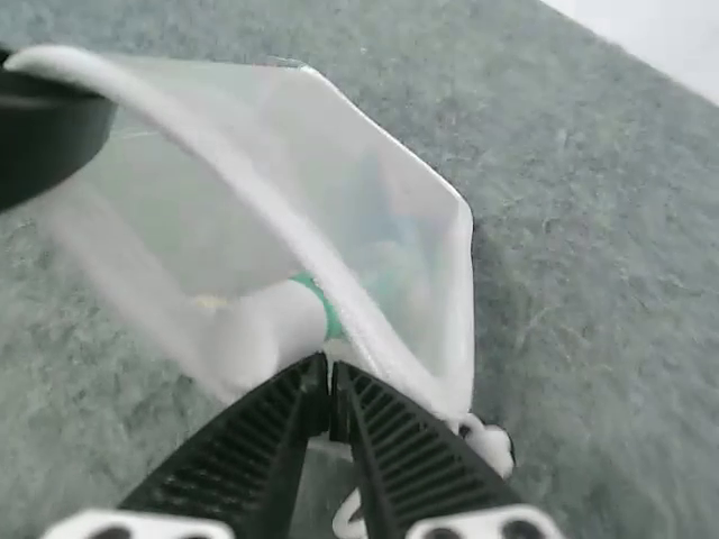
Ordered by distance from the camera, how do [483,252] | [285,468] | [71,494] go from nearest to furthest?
[285,468], [71,494], [483,252]

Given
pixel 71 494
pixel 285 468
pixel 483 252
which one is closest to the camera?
pixel 285 468

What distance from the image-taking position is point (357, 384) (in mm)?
118

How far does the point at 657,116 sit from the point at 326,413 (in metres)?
0.420

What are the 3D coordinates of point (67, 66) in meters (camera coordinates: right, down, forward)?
(-0.068, -0.046, 0.114)

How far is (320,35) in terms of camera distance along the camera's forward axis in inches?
16.83

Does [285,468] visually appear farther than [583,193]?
No

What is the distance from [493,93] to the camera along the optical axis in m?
0.414

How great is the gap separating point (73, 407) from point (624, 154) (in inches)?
15.99

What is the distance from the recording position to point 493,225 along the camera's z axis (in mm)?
351

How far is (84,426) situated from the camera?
0.256 m

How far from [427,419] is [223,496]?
1.62 inches

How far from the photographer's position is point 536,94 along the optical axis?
0.418 metres

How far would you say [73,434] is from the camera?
0.832ft

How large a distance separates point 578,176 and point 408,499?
348 mm

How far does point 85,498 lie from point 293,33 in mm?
367

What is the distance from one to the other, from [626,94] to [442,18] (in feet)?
0.562

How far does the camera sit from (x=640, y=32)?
1.457 feet

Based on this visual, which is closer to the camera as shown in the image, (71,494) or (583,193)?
(71,494)

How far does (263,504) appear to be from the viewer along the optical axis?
0.082 metres

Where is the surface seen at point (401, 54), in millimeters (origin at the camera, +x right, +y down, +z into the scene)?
(27, -181, 426)

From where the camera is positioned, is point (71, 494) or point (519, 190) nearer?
point (71, 494)

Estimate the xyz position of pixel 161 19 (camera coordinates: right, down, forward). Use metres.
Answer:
(-0.174, -0.209, 0.424)
